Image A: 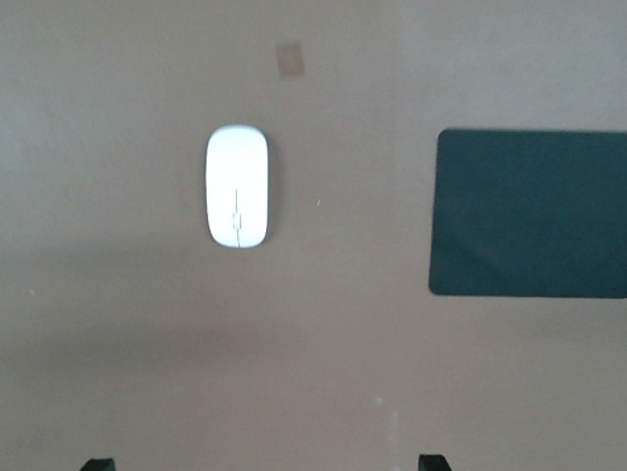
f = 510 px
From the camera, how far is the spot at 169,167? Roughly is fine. around 49 centimeters
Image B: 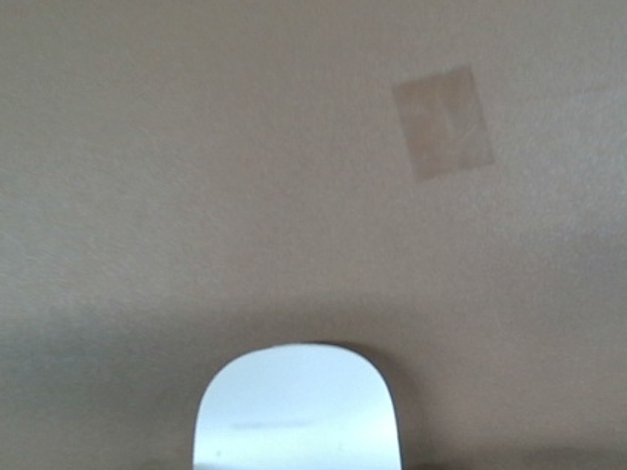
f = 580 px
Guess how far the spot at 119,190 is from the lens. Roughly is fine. around 17 centimeters
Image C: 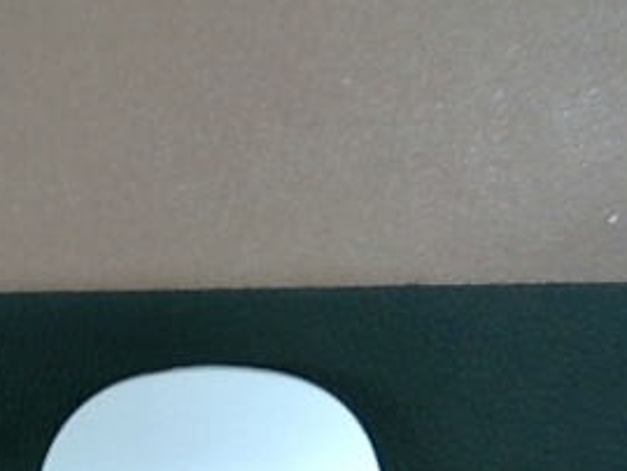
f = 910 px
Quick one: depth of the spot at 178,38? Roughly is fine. around 15 centimeters
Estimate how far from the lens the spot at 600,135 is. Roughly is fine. around 16 centimeters
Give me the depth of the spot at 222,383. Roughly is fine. around 14 centimeters
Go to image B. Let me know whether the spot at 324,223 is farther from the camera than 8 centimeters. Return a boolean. true
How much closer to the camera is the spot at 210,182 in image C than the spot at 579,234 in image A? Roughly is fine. 35 centimeters
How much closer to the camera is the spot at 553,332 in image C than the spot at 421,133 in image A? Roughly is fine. 33 centimeters
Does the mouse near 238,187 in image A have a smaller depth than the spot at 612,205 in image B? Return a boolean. false
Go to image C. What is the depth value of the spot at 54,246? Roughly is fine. around 15 centimeters
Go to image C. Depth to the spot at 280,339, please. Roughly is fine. around 16 centimeters
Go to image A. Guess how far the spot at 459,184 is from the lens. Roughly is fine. around 50 centimeters
